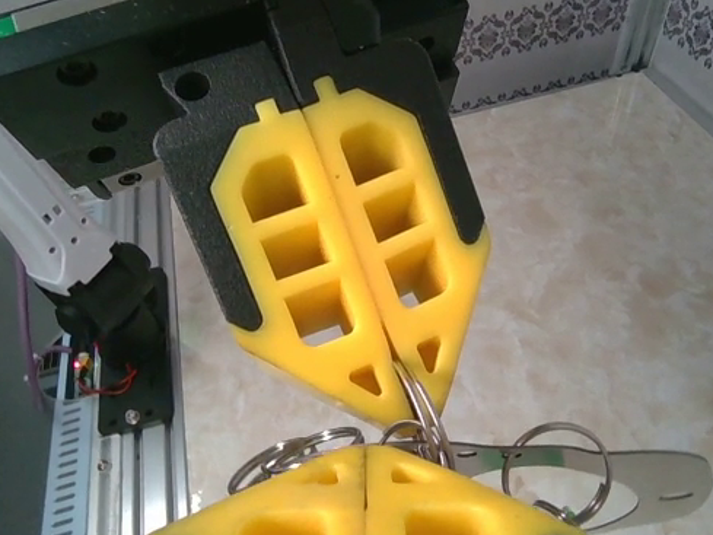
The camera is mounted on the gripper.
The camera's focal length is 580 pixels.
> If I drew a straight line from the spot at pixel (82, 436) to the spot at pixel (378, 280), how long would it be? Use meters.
0.549 meters
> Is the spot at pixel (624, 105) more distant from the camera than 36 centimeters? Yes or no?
yes
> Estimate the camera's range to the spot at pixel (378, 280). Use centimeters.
10.7 centimeters
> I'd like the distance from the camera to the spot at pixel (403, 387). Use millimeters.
108 millimeters
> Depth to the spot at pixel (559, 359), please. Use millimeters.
557 millimeters
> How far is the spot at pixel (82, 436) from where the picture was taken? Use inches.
22.0 inches
